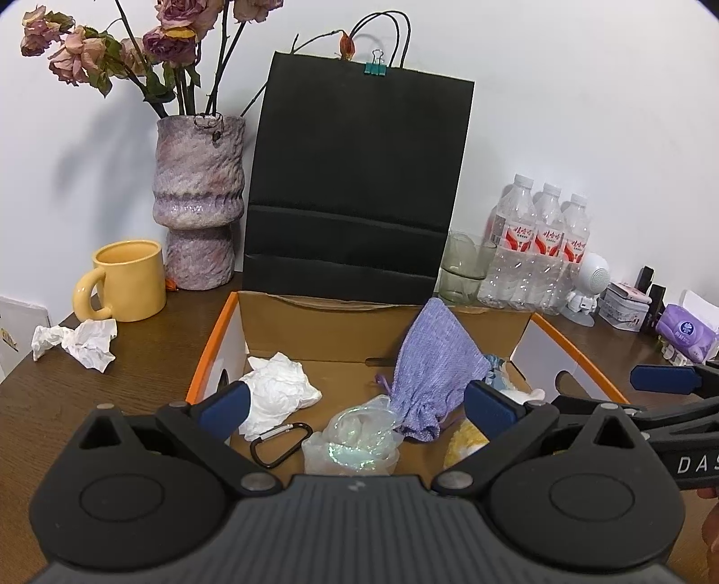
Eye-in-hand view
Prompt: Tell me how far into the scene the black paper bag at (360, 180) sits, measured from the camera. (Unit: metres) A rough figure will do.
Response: The camera is 0.39 m from the black paper bag at (360, 180).

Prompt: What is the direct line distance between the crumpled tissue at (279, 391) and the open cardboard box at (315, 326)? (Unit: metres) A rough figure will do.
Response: Approximately 0.09 m.

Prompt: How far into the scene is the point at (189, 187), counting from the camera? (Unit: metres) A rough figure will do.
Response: Looks like 0.36 m.

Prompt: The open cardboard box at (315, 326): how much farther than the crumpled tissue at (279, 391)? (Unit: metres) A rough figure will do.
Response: My estimate is 0.07 m.

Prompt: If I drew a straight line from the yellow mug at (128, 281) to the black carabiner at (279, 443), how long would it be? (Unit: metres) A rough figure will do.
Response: Estimated: 0.26 m.

